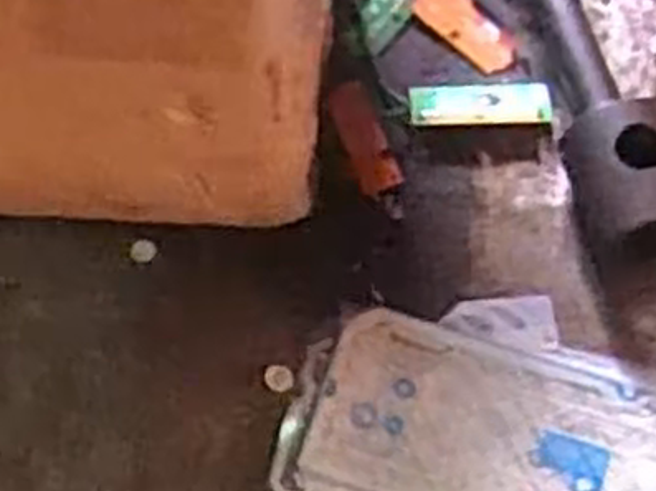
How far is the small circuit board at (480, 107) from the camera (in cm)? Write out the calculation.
Edge pixels: (407, 108), (552, 104)
Physical size ≈ 8.1 cm
Size in pixels = sqrt((552 - 407)^2 + (108 - 104)^2) = 145 px
Focal length ≈ 1250 px
Distance from the camera = focal length * physical size / size in pixels = 1250 * 8.1 / 145 = 69.8 cm
